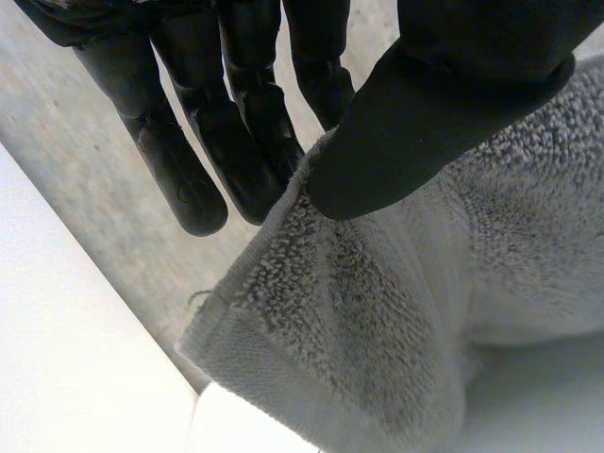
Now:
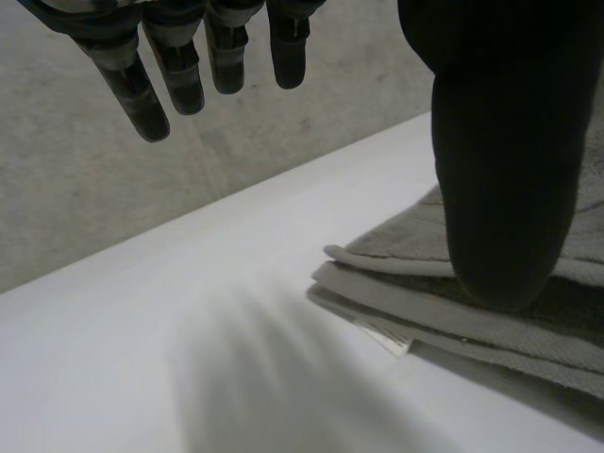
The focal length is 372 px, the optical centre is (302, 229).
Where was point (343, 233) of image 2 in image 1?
out of view
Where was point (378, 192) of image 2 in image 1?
out of view
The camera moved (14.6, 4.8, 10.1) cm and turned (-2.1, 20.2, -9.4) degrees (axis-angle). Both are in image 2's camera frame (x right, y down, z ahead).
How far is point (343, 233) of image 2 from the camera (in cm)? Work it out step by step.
In image 1: out of view, so can't triangulate
Estimated depth ≈ 40.5 cm
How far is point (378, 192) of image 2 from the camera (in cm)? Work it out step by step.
In image 1: out of view, so can't triangulate
Estimated depth ≈ 48.7 cm
